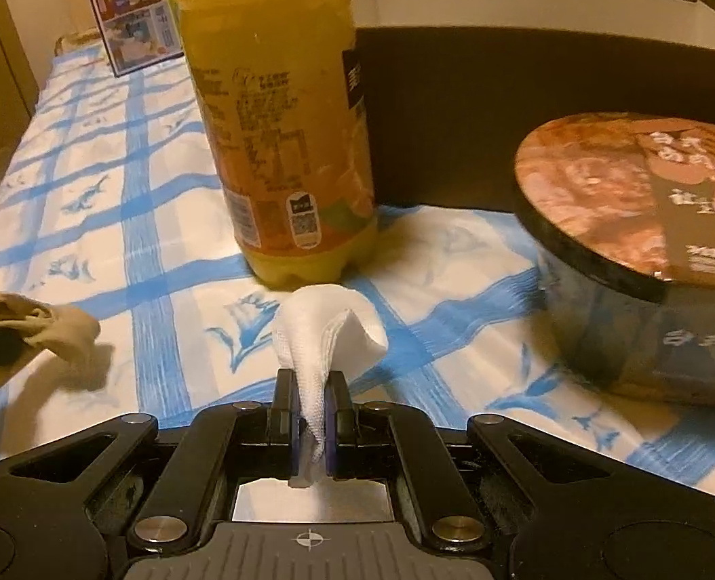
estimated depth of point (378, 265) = 0.294 metres
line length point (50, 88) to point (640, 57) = 1.016 metres
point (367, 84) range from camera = 0.276 metres
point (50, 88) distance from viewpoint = 0.824 metres
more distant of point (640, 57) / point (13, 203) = point (13, 203)
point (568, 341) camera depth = 0.211 metres
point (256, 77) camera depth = 0.206 metres
